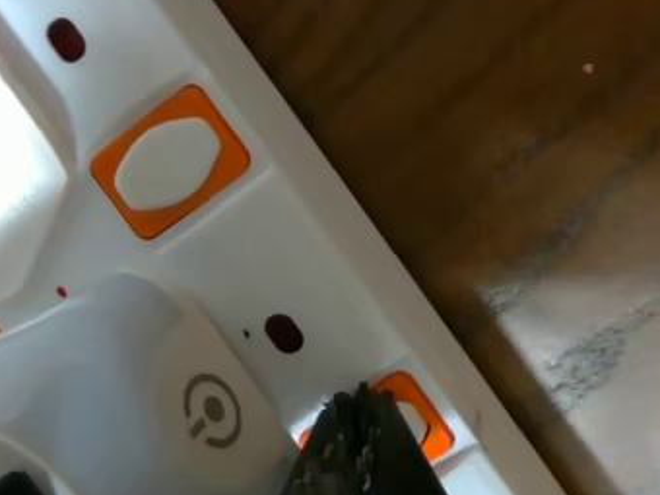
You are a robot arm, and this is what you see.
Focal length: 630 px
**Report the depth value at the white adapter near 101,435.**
73 millimetres.

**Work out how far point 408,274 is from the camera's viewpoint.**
112 millimetres.

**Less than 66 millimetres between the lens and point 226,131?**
No.

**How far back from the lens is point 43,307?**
111 millimetres.

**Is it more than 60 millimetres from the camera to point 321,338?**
Yes.

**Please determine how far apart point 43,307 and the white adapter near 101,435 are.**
46 millimetres.

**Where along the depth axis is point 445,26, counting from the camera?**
97 millimetres.

